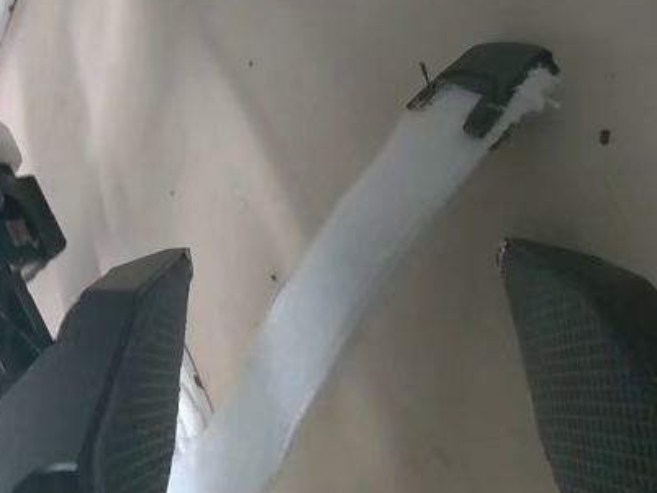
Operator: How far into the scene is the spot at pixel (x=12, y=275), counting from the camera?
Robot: 18.7 cm
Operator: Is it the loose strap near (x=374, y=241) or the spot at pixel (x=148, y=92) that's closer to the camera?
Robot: the loose strap near (x=374, y=241)
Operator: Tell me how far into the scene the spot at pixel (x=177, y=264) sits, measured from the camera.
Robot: 9.4 cm
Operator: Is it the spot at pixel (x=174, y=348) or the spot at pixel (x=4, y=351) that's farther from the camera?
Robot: the spot at pixel (x=4, y=351)
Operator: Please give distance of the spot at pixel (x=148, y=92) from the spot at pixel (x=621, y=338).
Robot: 19.8 cm
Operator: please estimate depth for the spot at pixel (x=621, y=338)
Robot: 7.1 cm
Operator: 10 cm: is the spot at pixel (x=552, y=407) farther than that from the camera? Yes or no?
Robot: no
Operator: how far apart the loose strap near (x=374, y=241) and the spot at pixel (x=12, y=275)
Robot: 13.1 cm
